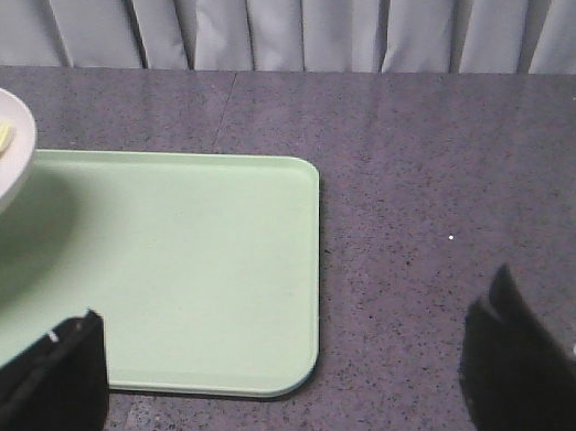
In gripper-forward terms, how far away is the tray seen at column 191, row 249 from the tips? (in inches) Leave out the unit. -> 12.0
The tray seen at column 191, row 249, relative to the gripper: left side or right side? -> left
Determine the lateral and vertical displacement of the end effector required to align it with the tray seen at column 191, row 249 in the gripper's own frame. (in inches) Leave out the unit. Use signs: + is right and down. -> -2.7, 4.8
